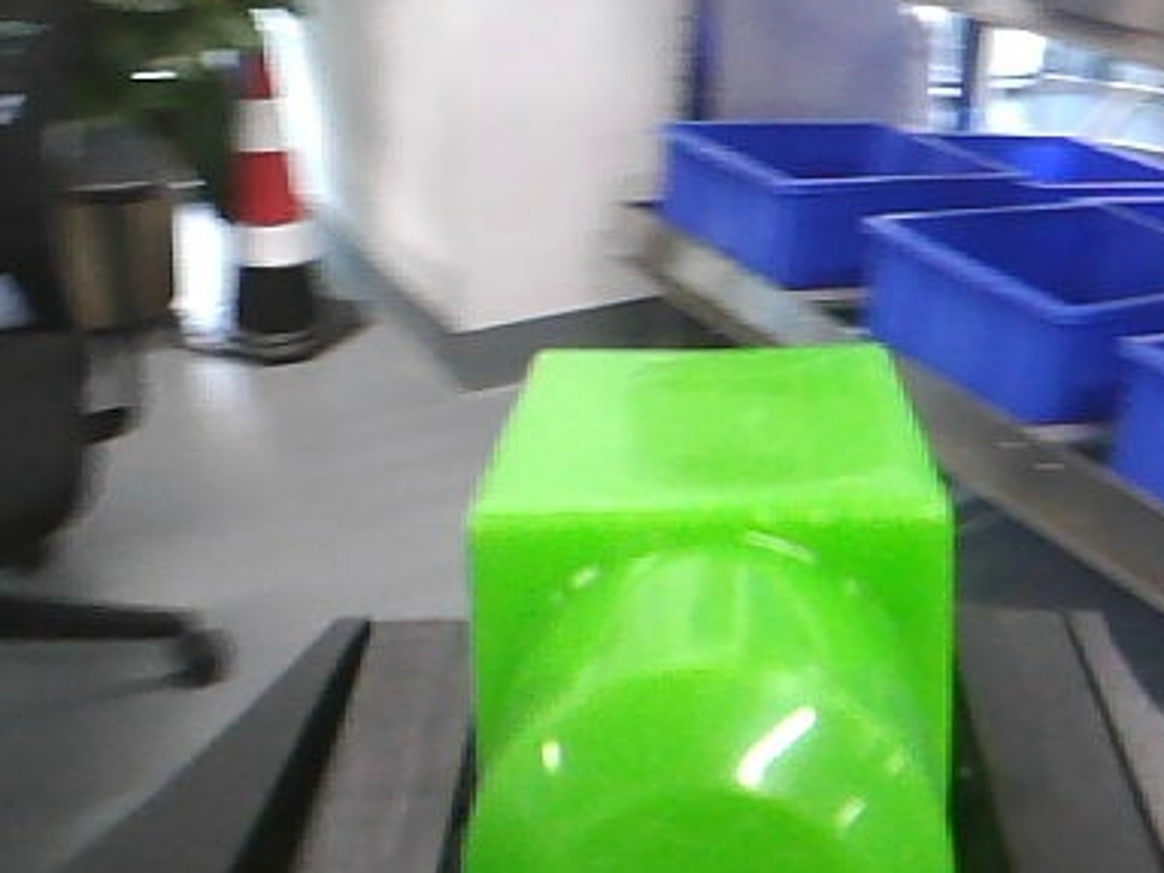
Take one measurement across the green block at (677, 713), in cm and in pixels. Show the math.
Physical size ≈ 2.9 cm
Opposite edges: (474, 713), (953, 713)
Apparent size = 953 − 474 = 479 px
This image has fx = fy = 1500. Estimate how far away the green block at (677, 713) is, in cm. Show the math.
Distance from the camera = focal length × physical size / apparent size = 1500 × 2.9 / 479 = 9.1 cm
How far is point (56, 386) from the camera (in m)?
1.60
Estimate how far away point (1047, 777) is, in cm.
8.9
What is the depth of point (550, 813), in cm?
8.2
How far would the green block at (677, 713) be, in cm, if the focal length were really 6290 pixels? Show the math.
Distance from the camera = focal length × physical size / apparent size = 6290 × 2.9 / 479 = 38.1 cm
